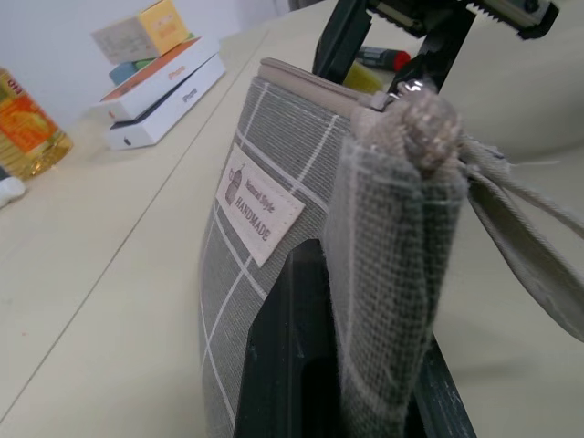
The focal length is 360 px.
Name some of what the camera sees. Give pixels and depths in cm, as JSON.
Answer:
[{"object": "small white label", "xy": [264, 182], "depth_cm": 12.7}]

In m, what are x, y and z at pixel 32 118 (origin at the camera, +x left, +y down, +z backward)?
(0.364, -0.143, -0.504)

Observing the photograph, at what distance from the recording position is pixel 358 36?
16.9 centimetres

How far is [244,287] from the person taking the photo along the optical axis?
4.89 inches

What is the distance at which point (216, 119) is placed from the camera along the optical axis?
0.412 metres

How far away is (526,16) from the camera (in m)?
0.144

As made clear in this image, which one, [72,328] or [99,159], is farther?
[99,159]

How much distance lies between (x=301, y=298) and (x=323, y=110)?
60 mm

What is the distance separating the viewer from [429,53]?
0.168 meters

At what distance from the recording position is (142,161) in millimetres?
407

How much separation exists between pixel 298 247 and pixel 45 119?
0.589 metres

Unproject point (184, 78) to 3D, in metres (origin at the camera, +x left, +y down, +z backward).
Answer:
(0.141, -0.188, -0.477)

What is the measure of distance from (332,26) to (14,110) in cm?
51.0

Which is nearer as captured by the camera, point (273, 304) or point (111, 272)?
point (273, 304)

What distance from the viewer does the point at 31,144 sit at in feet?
1.650

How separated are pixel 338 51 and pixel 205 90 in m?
0.365

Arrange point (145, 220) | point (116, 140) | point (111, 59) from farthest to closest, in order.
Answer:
point (111, 59)
point (116, 140)
point (145, 220)

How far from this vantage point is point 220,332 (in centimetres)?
13.7
